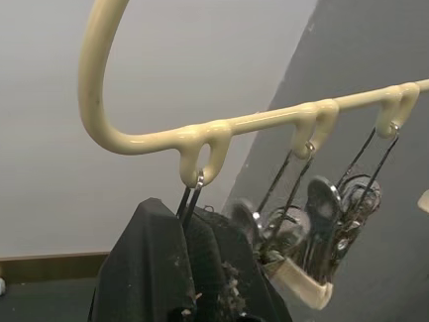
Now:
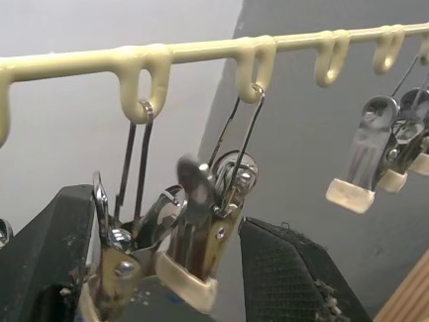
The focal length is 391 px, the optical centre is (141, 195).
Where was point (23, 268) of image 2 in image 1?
on the gripper
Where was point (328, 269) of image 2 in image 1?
on the gripper
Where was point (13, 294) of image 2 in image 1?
on the gripper
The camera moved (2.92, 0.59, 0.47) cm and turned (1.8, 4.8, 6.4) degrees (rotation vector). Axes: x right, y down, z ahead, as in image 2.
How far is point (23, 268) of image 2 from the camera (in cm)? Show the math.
Same point in image 1: it moves with the camera, so can't triangulate
Estimated depth ≈ 6.7 cm
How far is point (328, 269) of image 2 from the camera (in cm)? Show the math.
Same point in image 1: it moves with the camera, so can't triangulate
Estimated depth ≈ 7.5 cm
